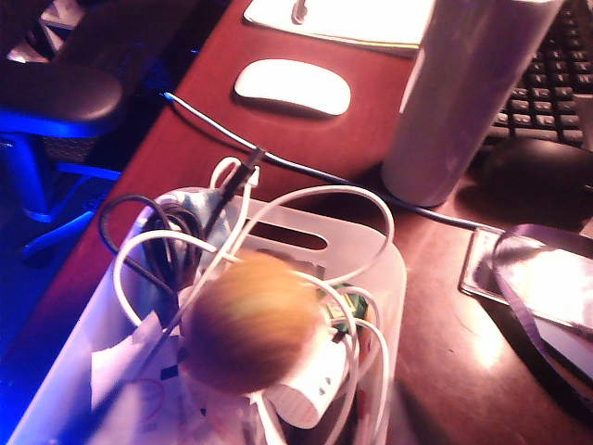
sideways offset of the kiwi @ 252,323 from fingertips ... left by 1.4 cm
the translucent box @ 389,307 fingertip range ... 13.7 cm
the kiwi @ 252,323 forward separation from the jaw tips along the gripper's axis ... 6.8 cm
